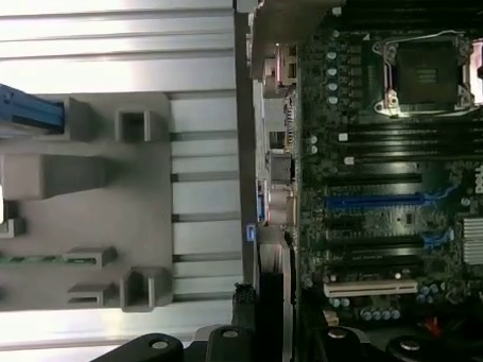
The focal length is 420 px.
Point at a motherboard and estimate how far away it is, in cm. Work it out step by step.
Position in the image: (431, 151)
Endpoints: (427, 27), (435, 308)
Size in pixels = √((435 - 427)² + (308 - 27)²) = 281 px
Physical size ≈ 26.6 cm
Distance = focal length · physical size / size in pixels = 420 · 26.6 / 281 = 39.8 cm
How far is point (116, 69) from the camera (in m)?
0.40
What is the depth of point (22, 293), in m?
0.40
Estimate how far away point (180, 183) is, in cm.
41.1
